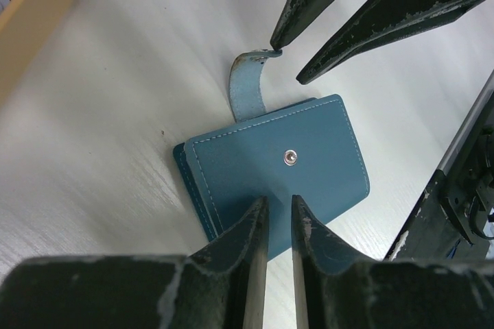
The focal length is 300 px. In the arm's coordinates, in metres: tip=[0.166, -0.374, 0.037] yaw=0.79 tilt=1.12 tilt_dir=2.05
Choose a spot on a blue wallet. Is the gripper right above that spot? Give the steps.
Blue wallet: pixel (287, 153)
Where the gripper would land: (272, 202)
Error right in the picture ≈ 0.009 m
Error up in the picture ≈ 0.026 m
Picture right, in the arm's axes = (cos(yaw), sin(yaw)) = (cos(0.79), sin(0.79)) = (0.704, 0.710)
Picture up, in the arm's axes = (-sin(yaw), cos(yaw)) = (-0.710, 0.704)
Move = error right × picture right + error up × picture up = 0.009 × (0.704, 0.710) + 0.026 × (-0.710, 0.704) = (-0.012, 0.025) m
New position = tip + move = (0.166, -0.374) + (-0.012, 0.025) = (0.154, -0.349) m
Distance to move = √((-0.012)² + 0.025²) = 0.028 m
Lined up (within 0.02 m)? 0.028 ≥ 0.02, so no
